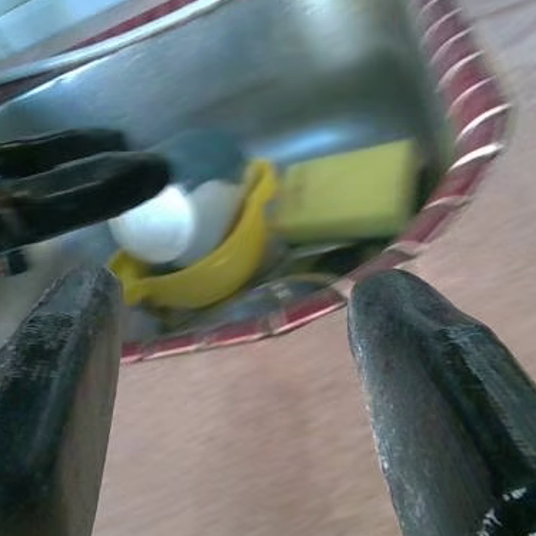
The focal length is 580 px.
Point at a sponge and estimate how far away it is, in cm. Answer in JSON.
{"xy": [350, 195], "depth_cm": 39.3}
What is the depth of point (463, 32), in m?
0.224
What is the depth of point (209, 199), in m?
0.350
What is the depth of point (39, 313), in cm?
8.1
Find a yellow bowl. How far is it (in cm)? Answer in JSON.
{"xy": [217, 276], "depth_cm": 38.0}
